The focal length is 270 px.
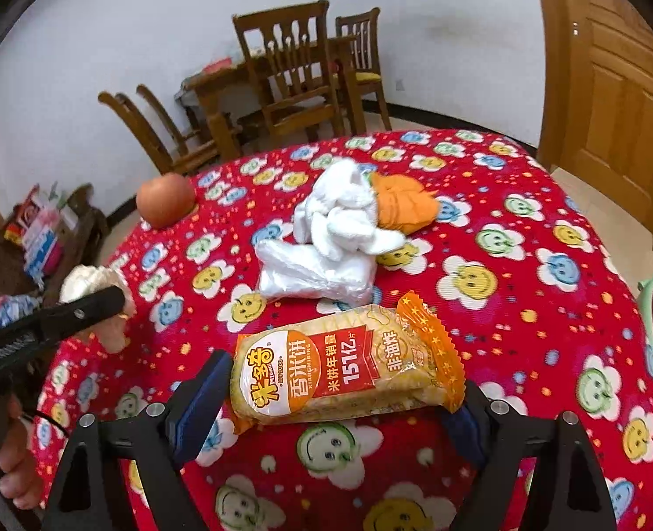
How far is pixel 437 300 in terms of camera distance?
0.476 feet

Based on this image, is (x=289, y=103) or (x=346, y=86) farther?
(x=346, y=86)

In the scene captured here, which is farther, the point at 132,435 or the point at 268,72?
the point at 268,72

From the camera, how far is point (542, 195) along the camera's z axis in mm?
189

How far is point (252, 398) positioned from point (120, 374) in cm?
15.1

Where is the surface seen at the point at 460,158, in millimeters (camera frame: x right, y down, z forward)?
(146, -119, 256)

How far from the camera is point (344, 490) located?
86mm

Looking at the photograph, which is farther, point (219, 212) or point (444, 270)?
point (219, 212)

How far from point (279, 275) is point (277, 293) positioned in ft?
0.036

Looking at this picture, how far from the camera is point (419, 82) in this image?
152.3 cm

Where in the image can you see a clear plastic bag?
(306,277)

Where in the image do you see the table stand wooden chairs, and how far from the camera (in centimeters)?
(288,75), 93.4 centimeters

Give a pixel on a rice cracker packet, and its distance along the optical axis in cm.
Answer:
(345, 369), 9.0 cm

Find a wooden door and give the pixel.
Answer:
(618,92)

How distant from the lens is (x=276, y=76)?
0.895 m

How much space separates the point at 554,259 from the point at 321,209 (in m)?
0.164

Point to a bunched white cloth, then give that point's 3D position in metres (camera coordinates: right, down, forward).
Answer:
(345,216), at (0.011, -0.028, 0.153)

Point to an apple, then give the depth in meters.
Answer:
[165,200], 0.275 meters

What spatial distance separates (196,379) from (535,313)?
17.2 cm

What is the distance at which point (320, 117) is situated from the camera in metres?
1.114

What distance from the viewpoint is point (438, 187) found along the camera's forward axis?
22.3 cm

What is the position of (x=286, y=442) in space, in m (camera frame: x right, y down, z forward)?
(-0.019, 0.083, 0.108)

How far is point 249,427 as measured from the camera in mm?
105
